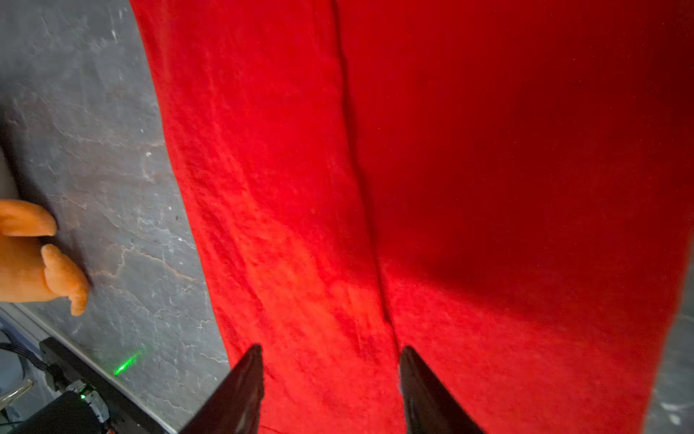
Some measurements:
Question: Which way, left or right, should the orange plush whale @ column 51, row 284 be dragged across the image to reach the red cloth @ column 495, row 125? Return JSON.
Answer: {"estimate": "right"}

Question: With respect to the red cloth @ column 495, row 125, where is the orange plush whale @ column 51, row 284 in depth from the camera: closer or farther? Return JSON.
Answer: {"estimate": "farther"}

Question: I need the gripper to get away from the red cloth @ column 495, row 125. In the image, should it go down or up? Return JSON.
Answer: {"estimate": "down"}

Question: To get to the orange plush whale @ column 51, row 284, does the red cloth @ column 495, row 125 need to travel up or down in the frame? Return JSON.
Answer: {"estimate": "down"}

